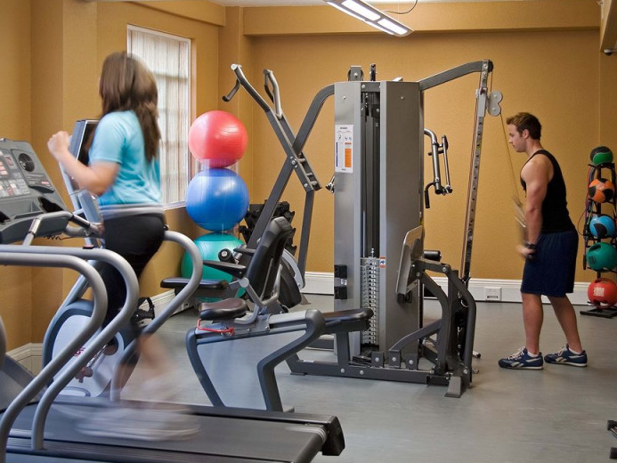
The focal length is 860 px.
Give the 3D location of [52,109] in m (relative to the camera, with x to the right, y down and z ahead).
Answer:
(-1.60, -0.76, 5.36)

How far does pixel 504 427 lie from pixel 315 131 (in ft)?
15.2

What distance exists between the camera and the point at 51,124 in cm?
537

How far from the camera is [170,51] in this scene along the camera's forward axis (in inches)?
292

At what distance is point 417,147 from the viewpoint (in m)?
5.19

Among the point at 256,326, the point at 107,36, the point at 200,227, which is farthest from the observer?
the point at 200,227

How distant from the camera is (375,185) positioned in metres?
5.29

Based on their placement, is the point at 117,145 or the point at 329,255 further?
the point at 329,255

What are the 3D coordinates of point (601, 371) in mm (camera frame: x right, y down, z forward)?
(1838, 880, 5359)

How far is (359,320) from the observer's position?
469 cm

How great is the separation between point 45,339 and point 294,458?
154cm

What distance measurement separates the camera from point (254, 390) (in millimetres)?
5005

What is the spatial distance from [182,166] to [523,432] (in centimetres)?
444

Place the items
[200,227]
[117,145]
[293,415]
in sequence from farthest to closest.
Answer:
1. [200,227]
2. [293,415]
3. [117,145]

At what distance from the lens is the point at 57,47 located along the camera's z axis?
17.5 ft

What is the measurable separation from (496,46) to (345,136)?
10.6ft

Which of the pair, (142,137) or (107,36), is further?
(107,36)

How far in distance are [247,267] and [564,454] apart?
1969 mm

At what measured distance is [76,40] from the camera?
5472 millimetres

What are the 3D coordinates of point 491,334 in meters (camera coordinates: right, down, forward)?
(1.39, 0.78, 6.49)

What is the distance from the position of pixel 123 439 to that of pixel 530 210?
118 inches

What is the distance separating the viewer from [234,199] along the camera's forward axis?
6858mm

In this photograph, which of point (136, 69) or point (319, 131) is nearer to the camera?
point (136, 69)
